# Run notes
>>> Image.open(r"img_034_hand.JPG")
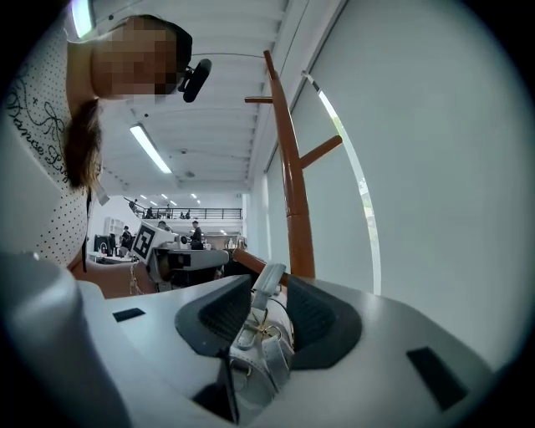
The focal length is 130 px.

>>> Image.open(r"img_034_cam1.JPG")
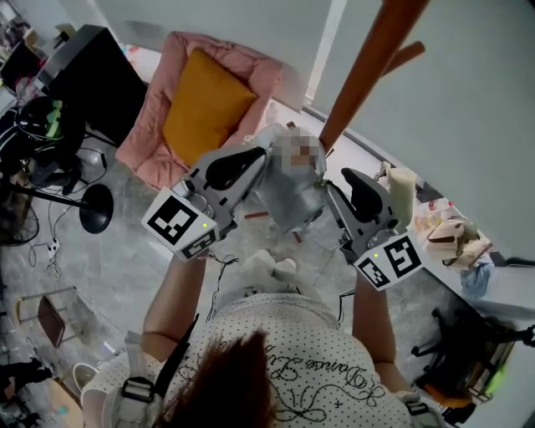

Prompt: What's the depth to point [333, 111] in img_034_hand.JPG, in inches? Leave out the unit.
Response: 23.0

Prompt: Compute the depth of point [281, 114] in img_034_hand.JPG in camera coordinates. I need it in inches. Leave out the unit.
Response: 8.5

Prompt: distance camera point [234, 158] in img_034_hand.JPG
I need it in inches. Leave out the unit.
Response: 93.3

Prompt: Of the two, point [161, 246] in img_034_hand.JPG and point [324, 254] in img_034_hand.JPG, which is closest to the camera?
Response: point [161, 246] in img_034_hand.JPG

